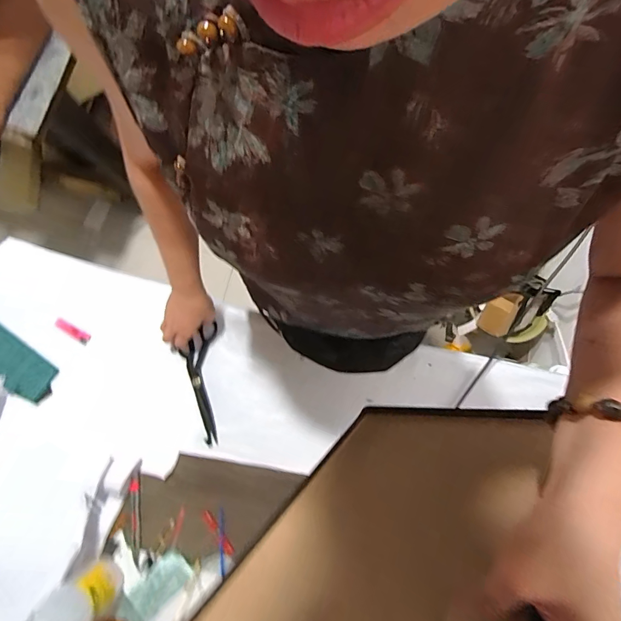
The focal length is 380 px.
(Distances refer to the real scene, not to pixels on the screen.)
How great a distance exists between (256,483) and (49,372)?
0.459 metres

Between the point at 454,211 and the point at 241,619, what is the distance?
341 millimetres

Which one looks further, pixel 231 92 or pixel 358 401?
pixel 358 401

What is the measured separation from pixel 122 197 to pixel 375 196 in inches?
62.56

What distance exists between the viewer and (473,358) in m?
0.714

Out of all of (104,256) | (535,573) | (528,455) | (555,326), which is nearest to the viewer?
(535,573)

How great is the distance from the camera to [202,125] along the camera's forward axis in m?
0.214

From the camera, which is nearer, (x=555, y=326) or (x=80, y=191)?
(x=555, y=326)

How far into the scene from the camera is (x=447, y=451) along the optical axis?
1.370 feet

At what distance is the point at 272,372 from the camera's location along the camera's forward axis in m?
0.730

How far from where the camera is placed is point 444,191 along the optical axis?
0.684 ft

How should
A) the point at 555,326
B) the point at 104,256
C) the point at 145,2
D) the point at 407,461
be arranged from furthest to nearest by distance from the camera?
the point at 104,256 > the point at 555,326 > the point at 407,461 > the point at 145,2

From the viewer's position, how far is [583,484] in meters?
0.238

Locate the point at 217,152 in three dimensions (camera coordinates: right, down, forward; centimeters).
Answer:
(-5.5, -9.3, 22.4)

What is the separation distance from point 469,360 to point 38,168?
1.594 meters

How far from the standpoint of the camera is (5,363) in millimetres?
732

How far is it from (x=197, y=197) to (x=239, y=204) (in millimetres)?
30

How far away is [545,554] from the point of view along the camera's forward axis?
0.716 feet

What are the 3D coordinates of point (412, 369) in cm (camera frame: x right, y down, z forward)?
(19.6, 11.4, 73.0)

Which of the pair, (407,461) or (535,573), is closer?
(535,573)

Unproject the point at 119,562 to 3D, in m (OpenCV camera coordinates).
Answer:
(-0.341, 0.449, 0.675)

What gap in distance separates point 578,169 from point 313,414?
596mm

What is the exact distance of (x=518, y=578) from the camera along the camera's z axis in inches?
8.73
